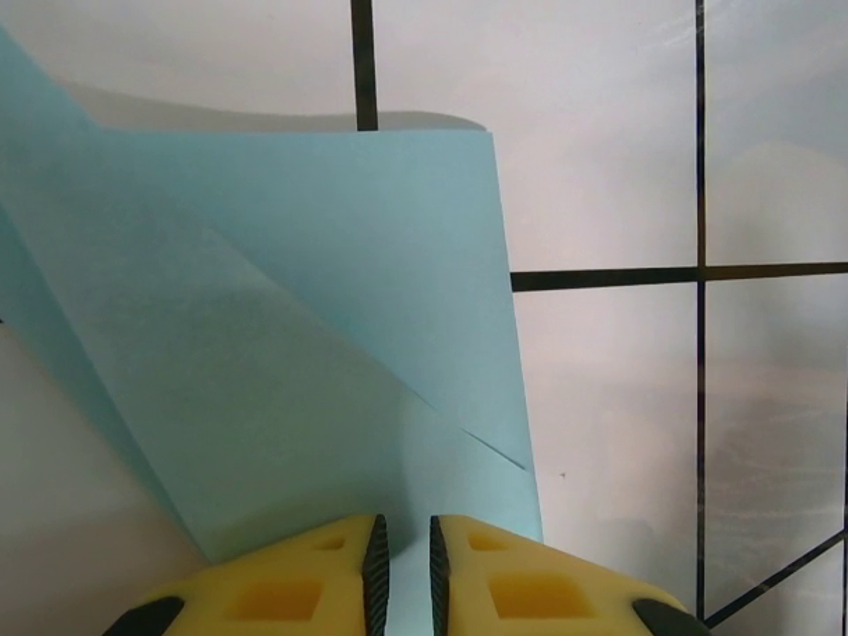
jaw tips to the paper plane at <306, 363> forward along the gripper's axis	0.008 m
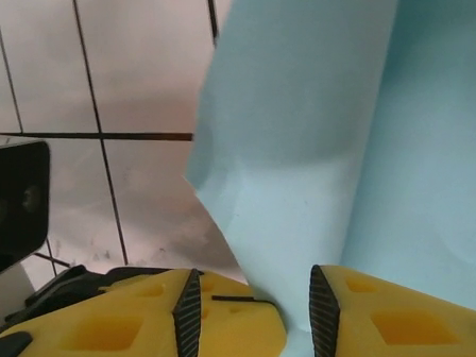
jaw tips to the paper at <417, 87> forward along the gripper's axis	0.061 m
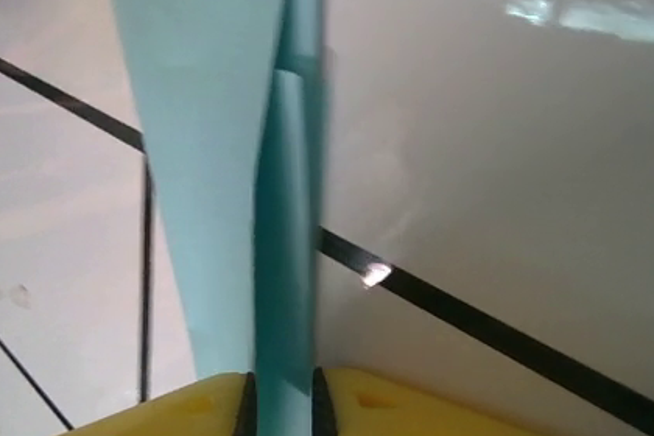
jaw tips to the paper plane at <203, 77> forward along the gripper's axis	0.031 m
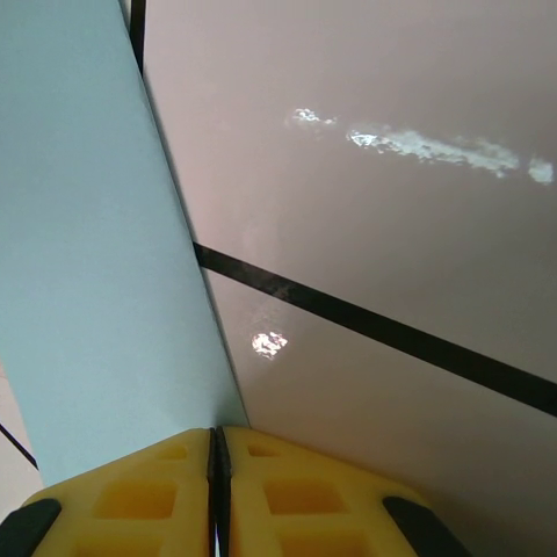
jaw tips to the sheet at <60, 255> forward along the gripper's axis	0.040 m
